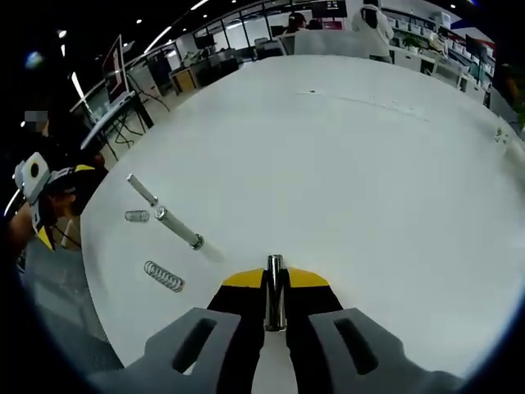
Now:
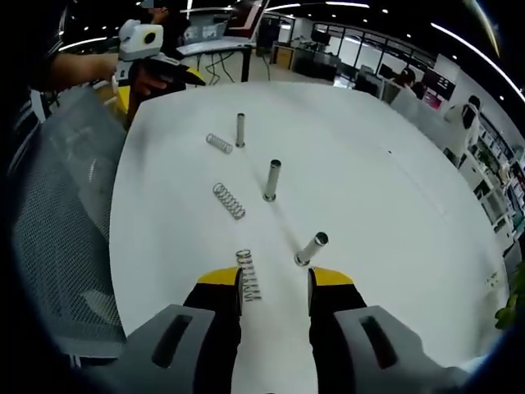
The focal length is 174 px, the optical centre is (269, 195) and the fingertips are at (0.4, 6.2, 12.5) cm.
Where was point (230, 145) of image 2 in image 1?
[144, 211]
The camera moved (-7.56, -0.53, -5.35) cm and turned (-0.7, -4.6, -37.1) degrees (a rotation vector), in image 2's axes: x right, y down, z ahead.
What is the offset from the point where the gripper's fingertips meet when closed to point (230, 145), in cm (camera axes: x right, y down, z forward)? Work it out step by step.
Match in image 1: (144, 211)
Lens distortion: too large to triangulate
Depth: about 26.6 cm
Right of the camera: about -6.2 cm
Down from the camera: about -8.0 cm
Offset = (right, down, depth) - fingertips = (-6.2, -8.0, 26.6) - (0.4, 6.2, 12.5) = (-6.6, -14.2, 14.1) cm
Between the fingers? no
